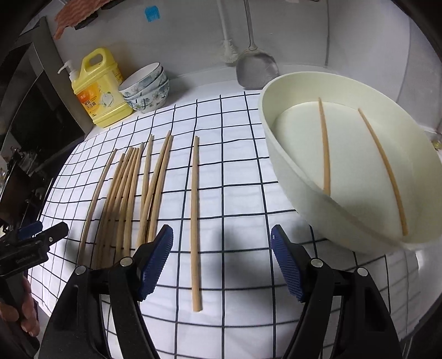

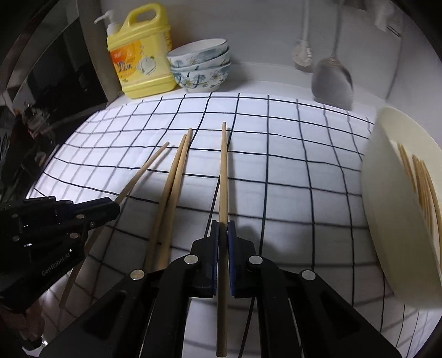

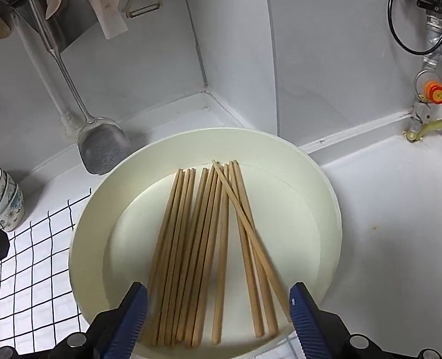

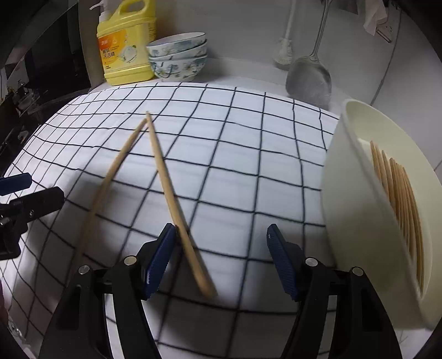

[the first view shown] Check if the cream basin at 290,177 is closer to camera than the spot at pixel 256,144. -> yes
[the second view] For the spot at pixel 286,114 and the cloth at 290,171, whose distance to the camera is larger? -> the spot at pixel 286,114
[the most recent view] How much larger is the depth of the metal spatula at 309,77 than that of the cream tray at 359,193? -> about 152 mm
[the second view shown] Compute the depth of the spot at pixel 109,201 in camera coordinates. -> about 141 mm
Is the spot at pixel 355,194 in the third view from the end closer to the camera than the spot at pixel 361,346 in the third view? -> no
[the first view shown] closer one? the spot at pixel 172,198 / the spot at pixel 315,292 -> the spot at pixel 315,292
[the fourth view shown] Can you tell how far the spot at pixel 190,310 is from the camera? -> about 91 mm
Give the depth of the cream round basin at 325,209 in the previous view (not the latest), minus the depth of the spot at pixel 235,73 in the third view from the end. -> -57 mm
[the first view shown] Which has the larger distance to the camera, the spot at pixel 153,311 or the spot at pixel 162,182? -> the spot at pixel 162,182
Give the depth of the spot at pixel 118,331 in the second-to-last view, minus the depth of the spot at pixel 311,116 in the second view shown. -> -141 mm
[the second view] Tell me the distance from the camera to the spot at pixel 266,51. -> about 271 mm
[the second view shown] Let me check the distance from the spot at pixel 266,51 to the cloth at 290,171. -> about 296 mm
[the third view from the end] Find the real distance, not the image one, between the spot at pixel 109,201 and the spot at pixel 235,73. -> about 356 mm
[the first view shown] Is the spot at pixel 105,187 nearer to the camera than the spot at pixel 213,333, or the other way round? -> the spot at pixel 213,333
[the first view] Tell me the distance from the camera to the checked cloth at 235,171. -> about 216 mm
